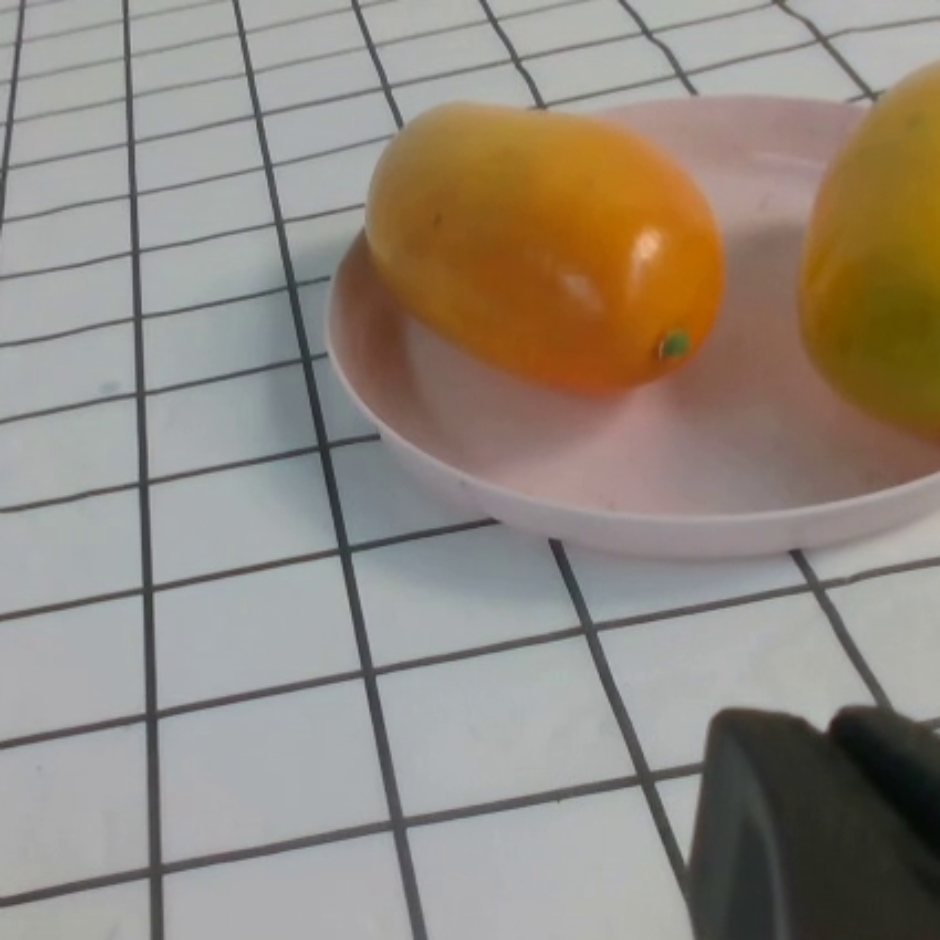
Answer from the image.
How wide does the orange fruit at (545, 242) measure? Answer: 0.063 m
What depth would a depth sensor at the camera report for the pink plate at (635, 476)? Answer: 0.307 m
